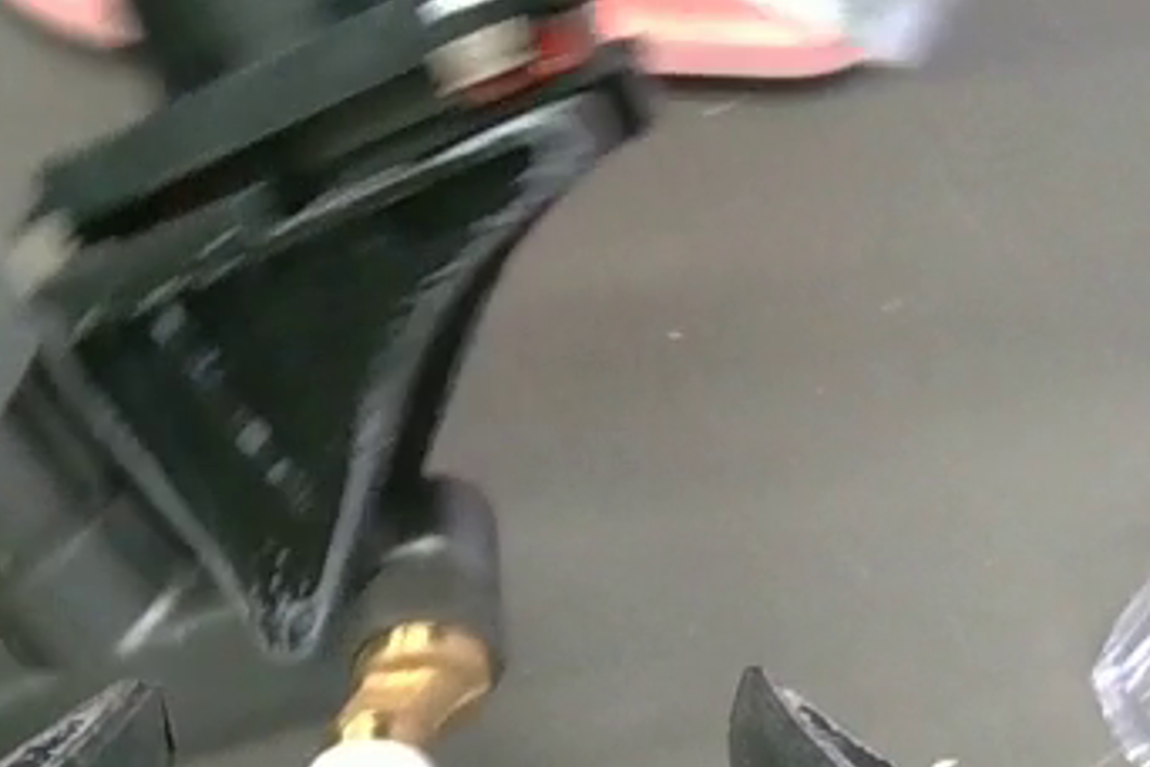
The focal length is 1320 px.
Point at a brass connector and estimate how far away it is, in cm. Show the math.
Position in the image: (425, 674)
Edges: (355, 679), (489, 691)
Span in pixels = √((489 - 355)² + (691 - 679)²) = 135 px
Real span ≈ 2.6 cm
Distance from the camera = focal length · real span / span in pixels = 1320 · 2.6 / 135 = 25.4 cm
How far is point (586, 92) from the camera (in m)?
0.210
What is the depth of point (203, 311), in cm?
22.7
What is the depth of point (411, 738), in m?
0.230
